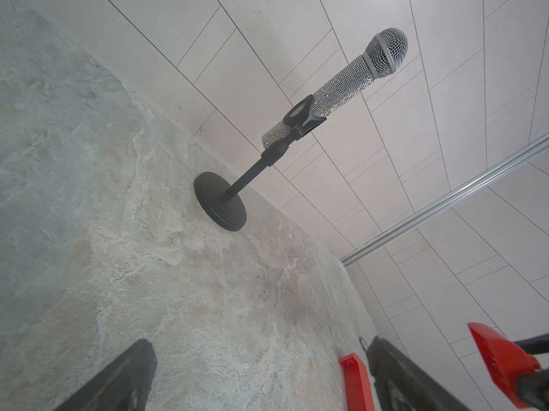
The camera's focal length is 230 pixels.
the surface at <60, 250> vs the surface at <219, 171> nearer: The surface at <60, 250>.
the surface at <472, 201> vs the surface at <254, 294> nearer: The surface at <254, 294>.
the surface at <511, 374> vs the surface at <380, 19> nearer: The surface at <511, 374>.
camera depth of the surface at <23, 69>: 23 centimetres.
line length the surface at <472, 201> to the surface at <254, 294>: 85 centimetres.
